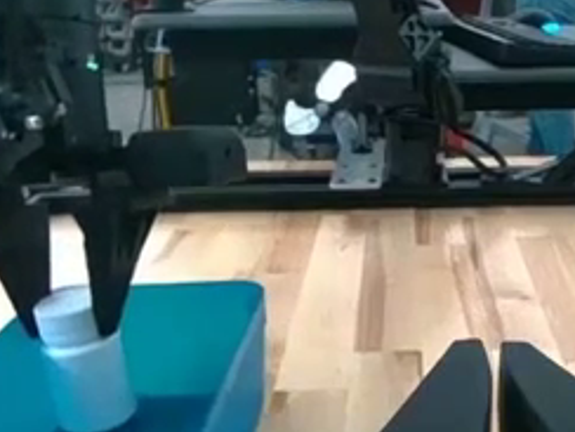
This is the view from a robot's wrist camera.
larger camera distance the point at <78, 154> or the point at <571, 402> = point at <78, 154>
the white pill bottle at <90, 371> to the point at <78, 154> straight line (mm) = 115
distance between the point at <486, 364> and the point at <571, 402> (mm) = 17
which farther the point at <486, 364> vs the point at <97, 237> = point at <97, 237>
dist the point at <53, 90> to the point at <538, 43> (mm) = 912
the white pill bottle at <90, 371> depth estimate (mm) = 412
lens-to-point at <538, 43> distance (mm) = 1107
range to the point at <53, 90> (mm) = 356
